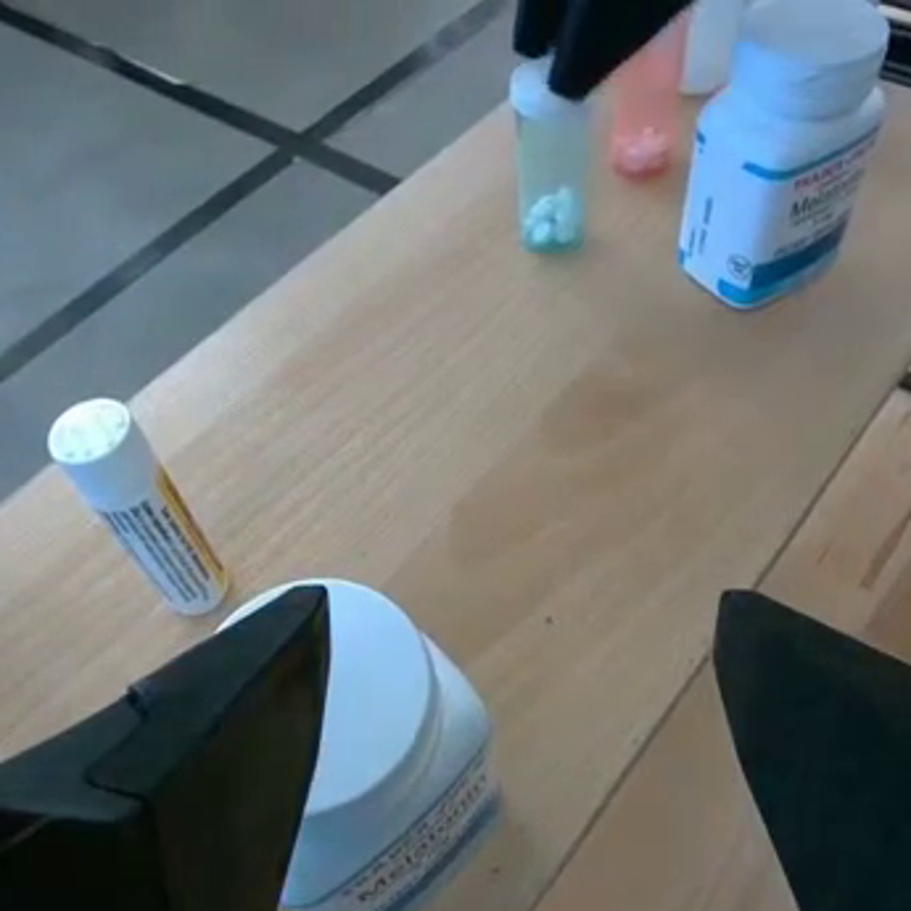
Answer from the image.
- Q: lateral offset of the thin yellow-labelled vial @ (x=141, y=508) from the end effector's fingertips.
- left by 0.084 m
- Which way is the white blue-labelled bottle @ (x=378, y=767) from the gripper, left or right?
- left
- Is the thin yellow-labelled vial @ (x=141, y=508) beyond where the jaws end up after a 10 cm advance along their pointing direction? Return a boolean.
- false
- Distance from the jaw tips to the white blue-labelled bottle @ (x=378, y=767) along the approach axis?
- 0.006 m
